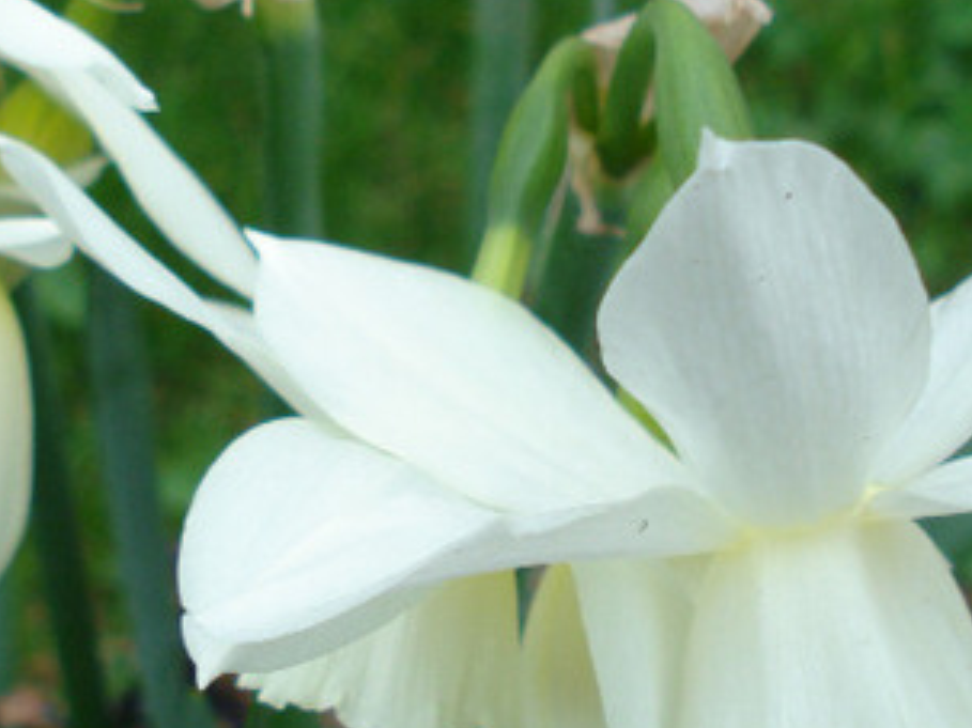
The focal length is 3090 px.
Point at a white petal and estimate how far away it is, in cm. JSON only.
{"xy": [351, 543], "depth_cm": 16.8}
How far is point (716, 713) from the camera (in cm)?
17.6
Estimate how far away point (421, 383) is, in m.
0.17
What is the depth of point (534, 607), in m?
0.19
